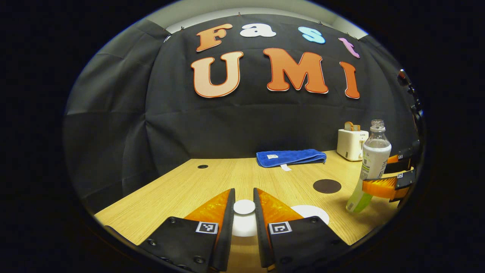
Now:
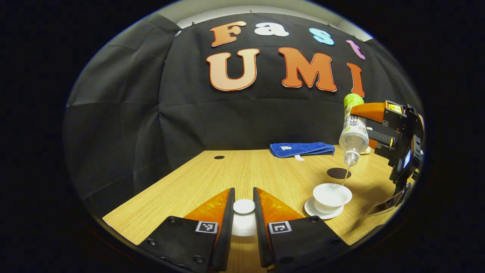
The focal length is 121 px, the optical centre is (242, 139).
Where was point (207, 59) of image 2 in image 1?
[192, 65]
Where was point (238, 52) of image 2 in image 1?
[222, 56]
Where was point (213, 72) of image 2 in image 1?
[197, 78]
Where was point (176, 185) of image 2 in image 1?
[154, 193]
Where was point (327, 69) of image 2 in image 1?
[317, 70]
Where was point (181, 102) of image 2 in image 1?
[166, 110]
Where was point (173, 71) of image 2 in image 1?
[159, 79]
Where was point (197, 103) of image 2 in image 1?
[182, 111]
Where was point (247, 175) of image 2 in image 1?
[224, 187]
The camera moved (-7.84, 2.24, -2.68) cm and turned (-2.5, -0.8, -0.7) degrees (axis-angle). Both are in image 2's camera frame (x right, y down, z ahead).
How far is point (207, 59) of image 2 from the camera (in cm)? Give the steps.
Match in image 1: (192, 65)
Lens distortion: too large to triangulate
Depth ≈ 57.1 cm
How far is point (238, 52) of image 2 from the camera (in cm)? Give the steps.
Match in image 1: (222, 56)
Lens distortion: too large to triangulate
Depth ≈ 54.9 cm
